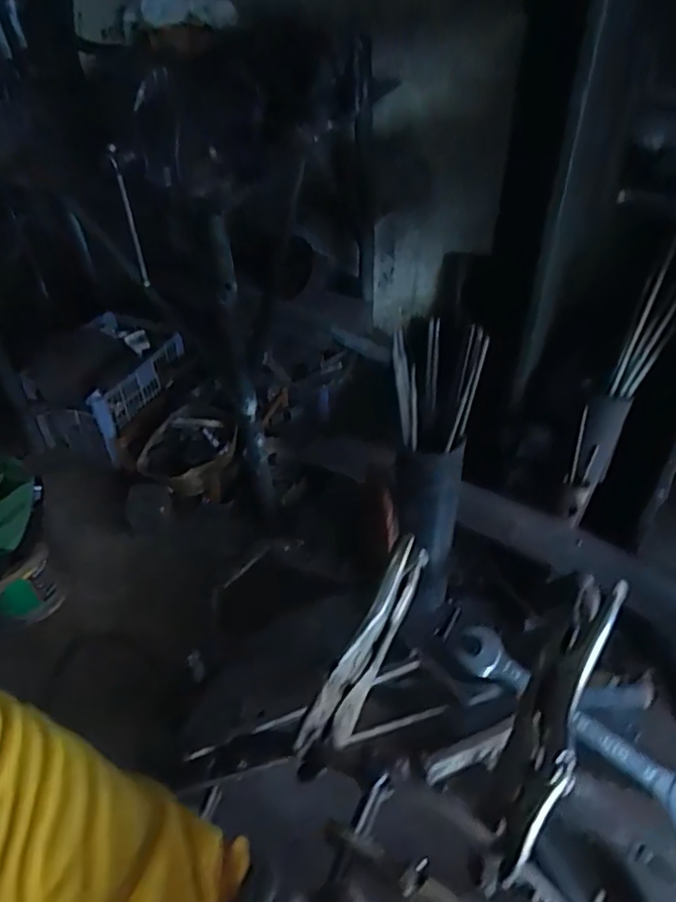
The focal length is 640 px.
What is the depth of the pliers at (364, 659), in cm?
42.6
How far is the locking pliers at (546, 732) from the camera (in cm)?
40.1
